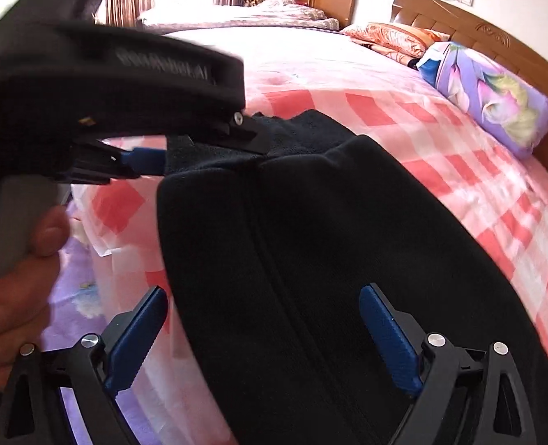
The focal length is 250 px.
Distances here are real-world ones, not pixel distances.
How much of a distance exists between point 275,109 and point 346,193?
0.461 feet

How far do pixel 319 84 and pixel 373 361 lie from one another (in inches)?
24.54

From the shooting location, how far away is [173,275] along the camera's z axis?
0.113m

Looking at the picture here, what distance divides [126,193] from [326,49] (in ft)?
3.462

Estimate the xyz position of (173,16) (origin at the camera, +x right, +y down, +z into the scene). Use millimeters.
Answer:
(-943, -1985, 1690)

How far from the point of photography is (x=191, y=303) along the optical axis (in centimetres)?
11.0

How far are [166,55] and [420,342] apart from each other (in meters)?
0.118

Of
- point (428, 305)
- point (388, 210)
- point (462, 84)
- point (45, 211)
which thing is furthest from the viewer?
point (462, 84)

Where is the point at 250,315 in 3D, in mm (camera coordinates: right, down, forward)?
(-11, 43, 111)

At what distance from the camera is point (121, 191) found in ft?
0.694

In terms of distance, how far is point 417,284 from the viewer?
0.436ft

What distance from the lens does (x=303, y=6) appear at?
7.019ft

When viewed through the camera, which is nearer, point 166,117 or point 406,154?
point 166,117

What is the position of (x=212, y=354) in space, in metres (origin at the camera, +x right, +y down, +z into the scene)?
(-0.027, 0.059, 0.100)

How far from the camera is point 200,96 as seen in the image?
67 millimetres

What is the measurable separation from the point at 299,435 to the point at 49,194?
0.461 feet

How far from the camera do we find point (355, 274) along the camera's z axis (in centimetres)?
13.2

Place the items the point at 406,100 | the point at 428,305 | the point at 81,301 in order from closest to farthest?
the point at 428,305, the point at 81,301, the point at 406,100

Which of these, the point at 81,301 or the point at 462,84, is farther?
the point at 462,84

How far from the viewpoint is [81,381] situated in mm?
43

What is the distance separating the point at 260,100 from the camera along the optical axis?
244 millimetres

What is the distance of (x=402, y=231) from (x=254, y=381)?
0.124 meters
